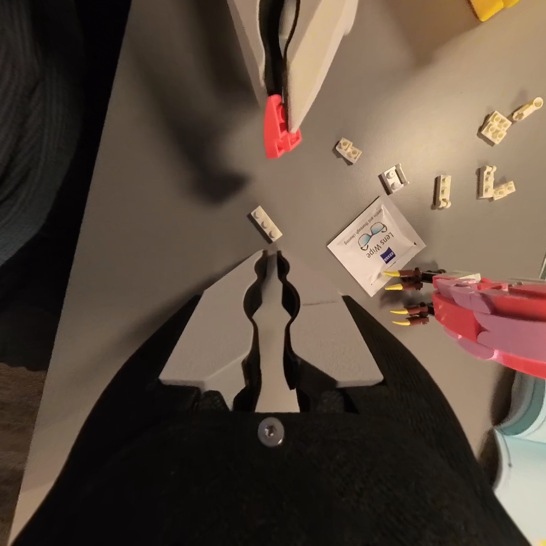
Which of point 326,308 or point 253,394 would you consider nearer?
point 326,308

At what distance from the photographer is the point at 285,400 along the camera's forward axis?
0.165 m

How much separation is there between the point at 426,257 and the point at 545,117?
13.9 centimetres

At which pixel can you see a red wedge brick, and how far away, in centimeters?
(279, 130), 10.2 centimeters

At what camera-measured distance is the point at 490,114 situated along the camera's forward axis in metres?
0.164

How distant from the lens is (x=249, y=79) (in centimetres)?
14.5

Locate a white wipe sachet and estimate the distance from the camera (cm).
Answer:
(375, 242), 16.2 cm

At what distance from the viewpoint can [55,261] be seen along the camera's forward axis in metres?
0.197

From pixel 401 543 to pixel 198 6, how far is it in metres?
0.237

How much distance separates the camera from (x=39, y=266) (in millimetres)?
195

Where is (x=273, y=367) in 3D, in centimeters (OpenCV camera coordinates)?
(0.1, 6.7, 16.2)

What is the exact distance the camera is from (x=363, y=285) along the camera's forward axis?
165 mm

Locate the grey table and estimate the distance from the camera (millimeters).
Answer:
(177, 206), 146 millimeters

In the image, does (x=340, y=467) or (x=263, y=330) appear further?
(x=263, y=330)

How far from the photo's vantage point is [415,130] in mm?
161

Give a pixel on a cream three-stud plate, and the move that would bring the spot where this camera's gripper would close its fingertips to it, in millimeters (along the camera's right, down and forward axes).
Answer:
(266, 224), offset (-4, -18, -2)

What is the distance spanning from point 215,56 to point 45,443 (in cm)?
26.7

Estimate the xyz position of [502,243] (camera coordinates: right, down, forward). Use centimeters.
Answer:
(17.7, -2.3, 17.6)

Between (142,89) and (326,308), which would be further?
(142,89)

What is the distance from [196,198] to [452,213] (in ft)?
0.600

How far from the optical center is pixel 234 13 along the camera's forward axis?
0.095 m
